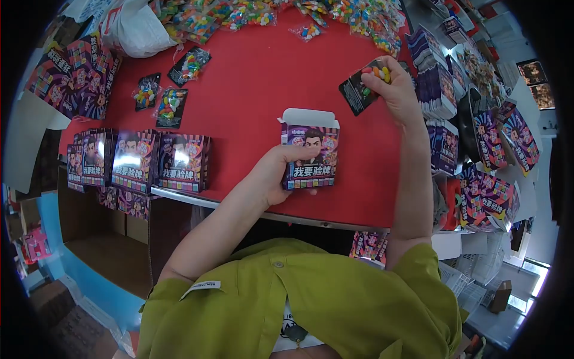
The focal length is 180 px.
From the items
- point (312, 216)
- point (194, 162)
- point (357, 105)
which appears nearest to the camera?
point (357, 105)

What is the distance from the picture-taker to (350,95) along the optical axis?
0.237 m

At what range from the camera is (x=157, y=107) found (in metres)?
0.286

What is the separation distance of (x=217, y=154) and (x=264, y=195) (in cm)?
12.9

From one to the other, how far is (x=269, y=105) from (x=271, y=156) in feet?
0.508

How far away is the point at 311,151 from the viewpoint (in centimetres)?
25.4

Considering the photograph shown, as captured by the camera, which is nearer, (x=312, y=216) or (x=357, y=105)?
(x=357, y=105)

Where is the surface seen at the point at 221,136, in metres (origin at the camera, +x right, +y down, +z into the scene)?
(-0.114, -0.080, 0.321)

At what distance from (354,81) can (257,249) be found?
32.6 centimetres

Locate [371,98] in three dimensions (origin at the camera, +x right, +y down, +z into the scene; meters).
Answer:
(0.138, -0.128, 0.245)

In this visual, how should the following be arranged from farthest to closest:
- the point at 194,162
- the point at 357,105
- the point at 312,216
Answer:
the point at 312,216
the point at 194,162
the point at 357,105

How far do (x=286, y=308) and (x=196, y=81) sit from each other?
1.350 ft

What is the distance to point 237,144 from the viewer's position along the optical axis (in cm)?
33.3

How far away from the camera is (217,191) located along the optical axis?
0.325 meters

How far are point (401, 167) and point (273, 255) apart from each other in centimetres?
25.2

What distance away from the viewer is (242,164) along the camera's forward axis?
0.341 m

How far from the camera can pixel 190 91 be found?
0.998ft

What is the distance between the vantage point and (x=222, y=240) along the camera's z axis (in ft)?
0.813

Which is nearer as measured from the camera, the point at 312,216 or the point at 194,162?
the point at 194,162

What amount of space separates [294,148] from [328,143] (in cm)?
6.3

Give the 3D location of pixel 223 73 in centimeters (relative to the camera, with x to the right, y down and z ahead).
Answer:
(-12.0, -21.2, 31.0)

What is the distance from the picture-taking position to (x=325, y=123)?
0.264 meters
